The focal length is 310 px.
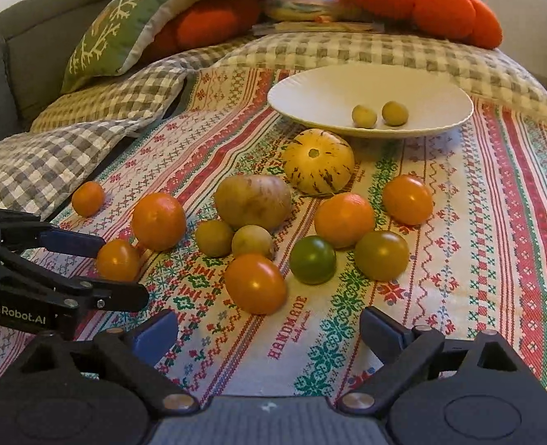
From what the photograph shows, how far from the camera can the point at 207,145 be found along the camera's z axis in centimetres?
32.7

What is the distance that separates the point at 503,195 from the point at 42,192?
0.473 meters

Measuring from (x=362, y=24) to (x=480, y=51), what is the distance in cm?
21.3

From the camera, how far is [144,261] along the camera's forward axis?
212mm

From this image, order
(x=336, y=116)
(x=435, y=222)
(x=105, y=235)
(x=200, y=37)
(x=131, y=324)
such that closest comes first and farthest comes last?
(x=131, y=324) → (x=435, y=222) → (x=105, y=235) → (x=336, y=116) → (x=200, y=37)

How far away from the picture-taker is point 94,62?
1.470 feet

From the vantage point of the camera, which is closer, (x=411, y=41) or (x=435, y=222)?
(x=435, y=222)

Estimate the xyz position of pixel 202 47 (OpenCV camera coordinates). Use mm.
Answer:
(-146, -371, 555)

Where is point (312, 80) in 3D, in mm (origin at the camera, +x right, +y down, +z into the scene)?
(48, -174, 343)

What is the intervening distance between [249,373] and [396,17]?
21.08 inches

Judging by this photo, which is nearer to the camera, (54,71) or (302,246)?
(302,246)

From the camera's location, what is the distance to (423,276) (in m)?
0.164

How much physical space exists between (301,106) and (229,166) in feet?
0.326

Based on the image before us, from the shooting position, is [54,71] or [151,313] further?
[54,71]

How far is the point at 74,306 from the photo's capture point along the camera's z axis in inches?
4.43

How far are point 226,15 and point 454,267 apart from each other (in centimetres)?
61.8

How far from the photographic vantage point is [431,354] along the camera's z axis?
0.071 m

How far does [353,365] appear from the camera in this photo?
0.134 m

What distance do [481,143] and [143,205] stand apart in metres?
0.325

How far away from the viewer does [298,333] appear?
153 mm

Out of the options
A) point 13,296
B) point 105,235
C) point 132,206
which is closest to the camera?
point 13,296

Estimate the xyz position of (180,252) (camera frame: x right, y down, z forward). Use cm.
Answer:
(-6.7, 2.1, 21.4)

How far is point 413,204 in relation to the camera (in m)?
0.183
